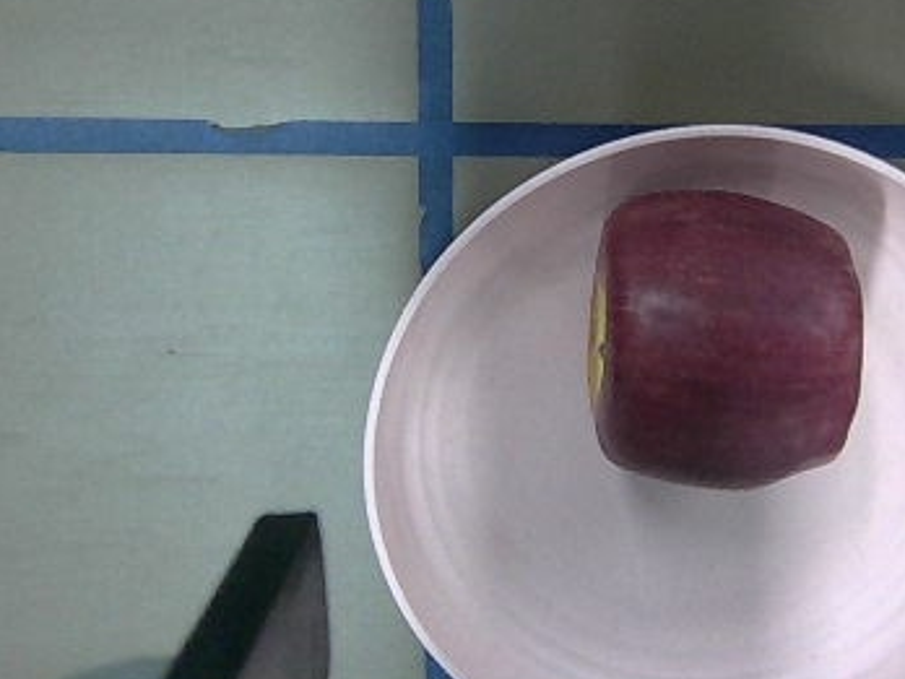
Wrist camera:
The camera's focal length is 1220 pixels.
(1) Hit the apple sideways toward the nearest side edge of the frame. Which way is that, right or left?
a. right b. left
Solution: a
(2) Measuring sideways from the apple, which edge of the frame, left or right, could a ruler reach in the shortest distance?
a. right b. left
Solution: a
